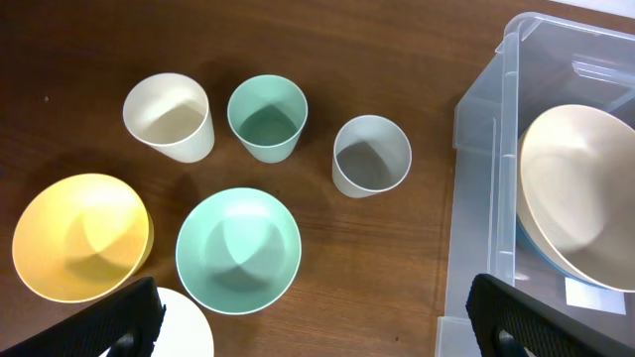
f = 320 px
In the camera's view, shifting the gripper which way, left or right, would narrow the sideways gap to the white cup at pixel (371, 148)?
Options: right | left
right
Sweeping left in the camera image, does the gripper travel toward or away from the white cup?
Options: toward | away from
away from
With sorted(objs, key=lambda o: -o.x), would the yellow bowl at pixel (84, 234) appear before or after a detection at the image's centre column?
Options: before | after
after
